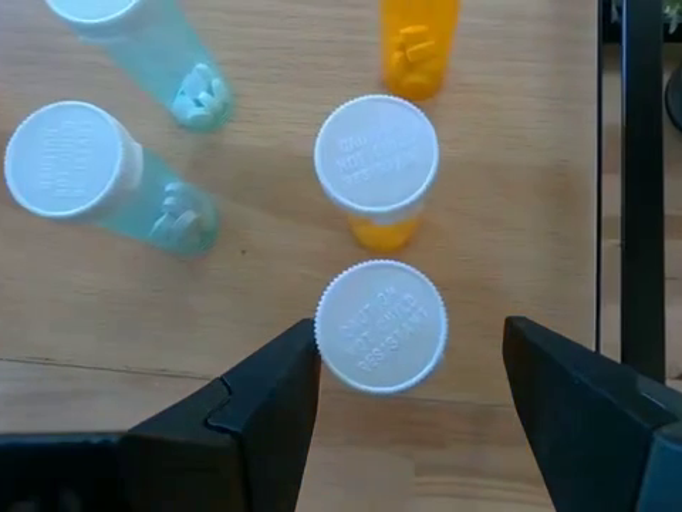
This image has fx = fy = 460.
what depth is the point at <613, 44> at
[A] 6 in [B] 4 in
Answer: [A] 6 in
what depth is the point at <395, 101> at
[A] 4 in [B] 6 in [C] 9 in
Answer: [A] 4 in
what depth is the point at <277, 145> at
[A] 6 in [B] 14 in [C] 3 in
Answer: [A] 6 in
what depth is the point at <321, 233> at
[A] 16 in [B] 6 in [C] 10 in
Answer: [B] 6 in
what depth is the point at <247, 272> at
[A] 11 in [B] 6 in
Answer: [B] 6 in
